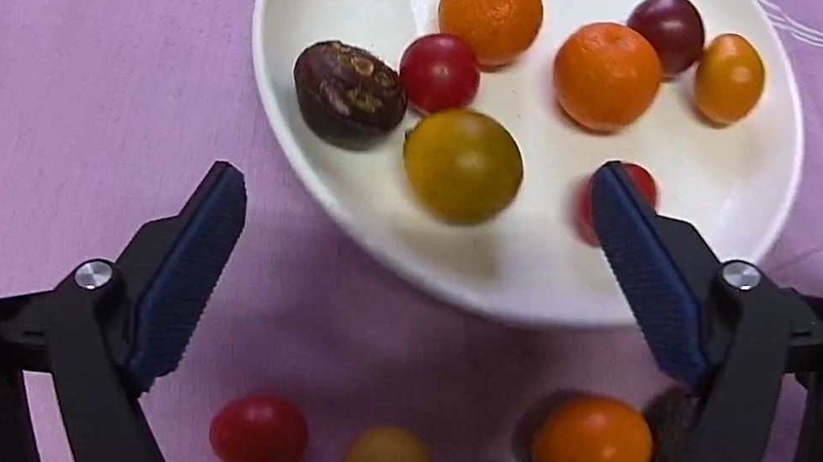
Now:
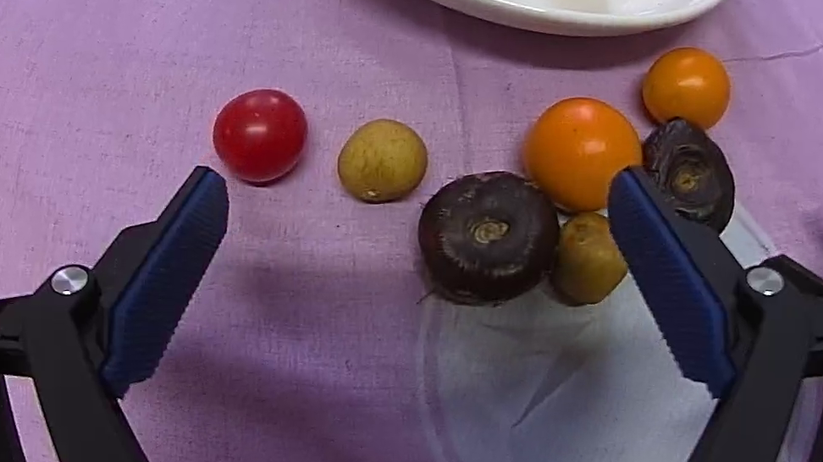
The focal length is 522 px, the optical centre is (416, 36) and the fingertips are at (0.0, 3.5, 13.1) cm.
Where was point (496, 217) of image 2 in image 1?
out of view
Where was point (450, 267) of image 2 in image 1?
out of view
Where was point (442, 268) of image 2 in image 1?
out of view
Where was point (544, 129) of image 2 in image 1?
[556, 435]
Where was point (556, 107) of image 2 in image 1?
[572, 410]
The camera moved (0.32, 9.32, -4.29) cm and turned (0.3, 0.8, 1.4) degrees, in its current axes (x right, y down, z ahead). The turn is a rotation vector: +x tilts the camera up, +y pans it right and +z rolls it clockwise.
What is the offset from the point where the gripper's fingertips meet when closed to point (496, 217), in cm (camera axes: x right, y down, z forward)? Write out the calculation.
Match in image 1: out of view, so can't triangulate
Depth ≈ 14.6 cm
Right of the camera ≈ 2.3 cm
Down from the camera ≈ 5.3 cm
From the fingertips = (right, down, depth) - fingertips = (2.3, 5.3, 14.6) - (0.0, 3.5, 13.1) = (2.3, 1.8, 1.5) cm
Between the fingers? no
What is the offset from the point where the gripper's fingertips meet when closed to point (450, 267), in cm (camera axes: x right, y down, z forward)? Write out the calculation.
Match in image 1: out of view, so can't triangulate
Depth ≈ 13.6 cm
Right of the camera ≈ 1.0 cm
Down from the camera ≈ 6.5 cm
From the fingertips = (right, down, depth) - fingertips = (1.0, 6.5, 13.6) - (0.0, 3.5, 13.1) = (1.0, 3.0, 0.5) cm
Between the fingers? no
